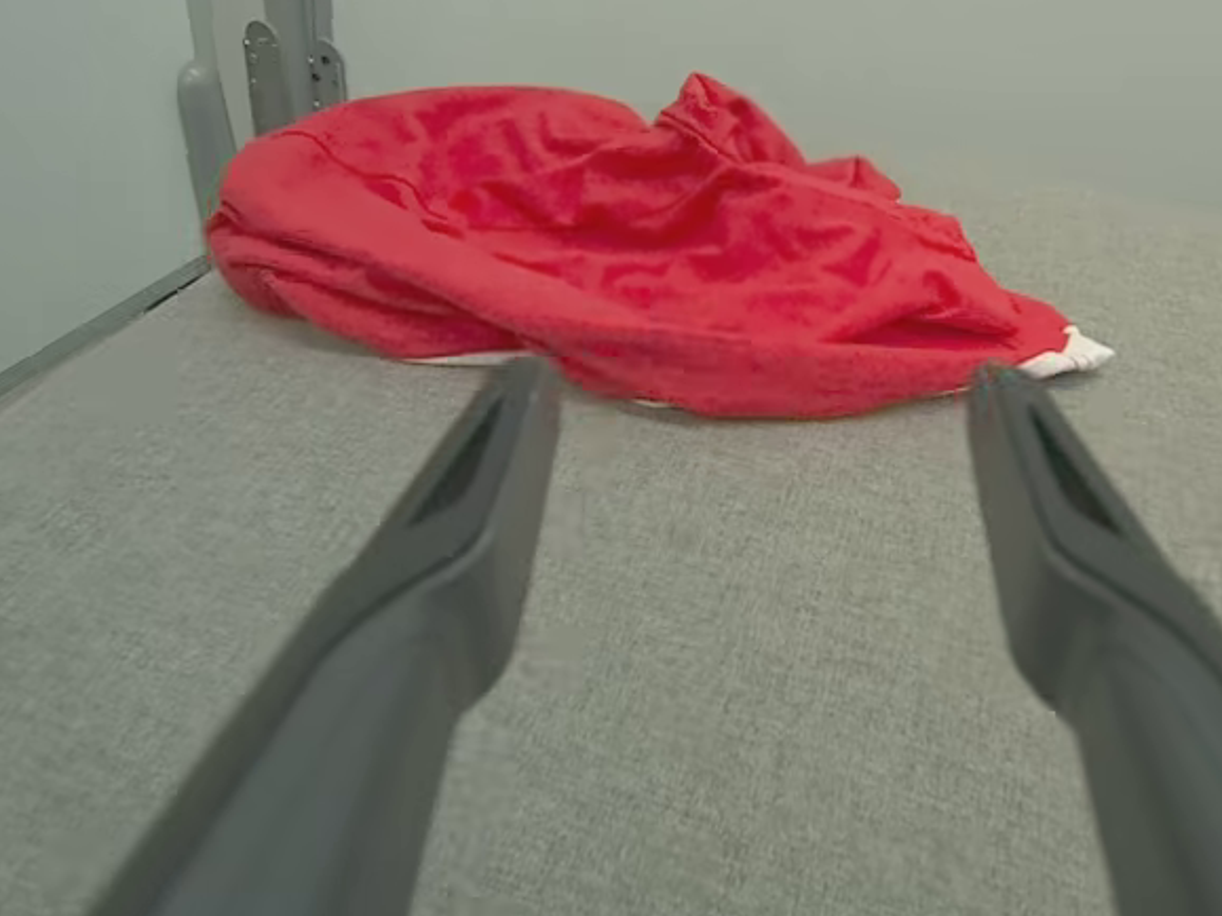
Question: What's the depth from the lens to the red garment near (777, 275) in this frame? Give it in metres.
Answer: 0.346 metres.

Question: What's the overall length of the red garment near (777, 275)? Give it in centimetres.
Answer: 28.8 centimetres.

